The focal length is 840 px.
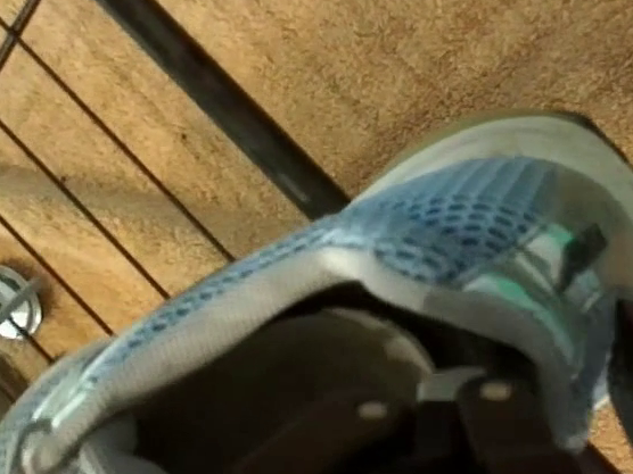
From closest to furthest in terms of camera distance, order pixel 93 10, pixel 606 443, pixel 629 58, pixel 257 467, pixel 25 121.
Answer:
pixel 257 467 → pixel 629 58 → pixel 606 443 → pixel 93 10 → pixel 25 121

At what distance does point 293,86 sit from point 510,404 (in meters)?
0.313

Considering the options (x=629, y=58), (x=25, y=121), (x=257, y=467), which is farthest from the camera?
(x=25, y=121)

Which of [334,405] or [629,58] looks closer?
[334,405]

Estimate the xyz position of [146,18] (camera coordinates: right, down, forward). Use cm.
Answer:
(-5.2, -6.8, 27.0)

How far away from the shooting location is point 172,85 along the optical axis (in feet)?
1.456

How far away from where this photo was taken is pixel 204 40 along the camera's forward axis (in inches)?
16.88

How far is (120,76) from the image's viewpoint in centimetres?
45.5

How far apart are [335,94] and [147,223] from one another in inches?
5.23

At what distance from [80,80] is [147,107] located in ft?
0.139

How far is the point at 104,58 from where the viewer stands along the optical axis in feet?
1.498

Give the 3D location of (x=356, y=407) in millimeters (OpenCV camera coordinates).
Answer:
(6, 25, 119)

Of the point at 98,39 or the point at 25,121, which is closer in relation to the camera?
the point at 98,39

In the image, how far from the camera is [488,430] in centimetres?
11.2

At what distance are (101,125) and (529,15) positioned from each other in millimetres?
234

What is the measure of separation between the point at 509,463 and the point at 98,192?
0.409 metres

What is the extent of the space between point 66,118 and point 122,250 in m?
0.083

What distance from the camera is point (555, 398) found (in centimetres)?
15.4

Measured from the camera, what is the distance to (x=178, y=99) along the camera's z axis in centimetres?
44.4

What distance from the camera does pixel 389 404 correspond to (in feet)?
0.394

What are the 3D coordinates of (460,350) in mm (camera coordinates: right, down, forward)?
(29, 23, 166)

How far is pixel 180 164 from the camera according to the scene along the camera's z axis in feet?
1.488

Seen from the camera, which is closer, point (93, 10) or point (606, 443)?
point (606, 443)
